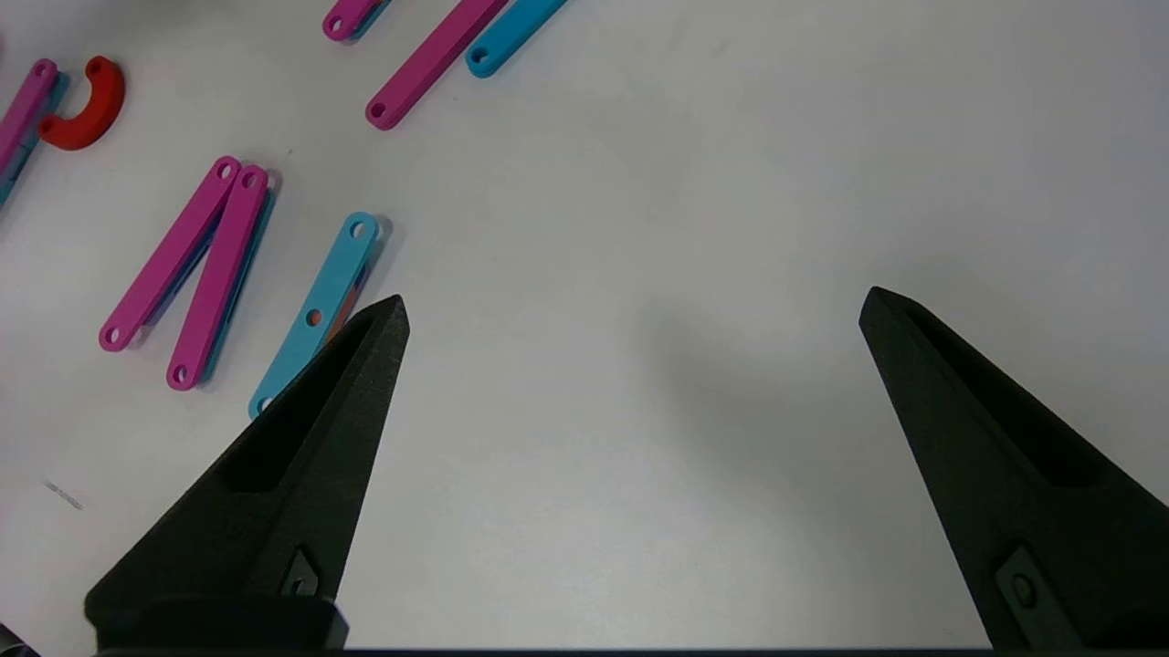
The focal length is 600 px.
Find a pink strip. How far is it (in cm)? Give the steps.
Pixel: (184, 238)
Endpoints: (107, 350), (237, 160)
Size in pixels = sqrt((237 - 107)^2 + (350 - 160)^2) = 230 px
Physical size: about 12.9 cm
Distance from the camera = focal length * physical size / size in pixels = 600 * 12.9 / 230 = 33.7 cm
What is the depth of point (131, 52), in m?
0.395
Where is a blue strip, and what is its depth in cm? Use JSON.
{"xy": [497, 44], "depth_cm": 31.0}
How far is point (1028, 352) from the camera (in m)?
0.228
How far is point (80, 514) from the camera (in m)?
0.325
